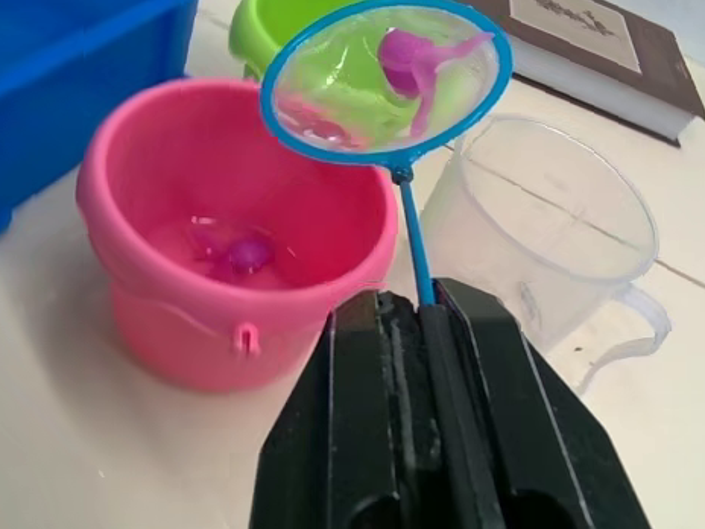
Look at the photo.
Of point (690,294) and point (94,523), the one in front from the camera's view is point (94,523).
Out of point (669,44) and point (183,389), the one further from the camera is point (669,44).
Looking at point (199,494) and point (248,265), the camera sits closer to point (199,494).
Point (126,172) appears at a camera distance of 21.8 cm.
A string stretched from point (248,265) to point (690,294) would measure 31.3 cm.
distance from point (94,523) to point (199,494) is roughly 3.7 cm
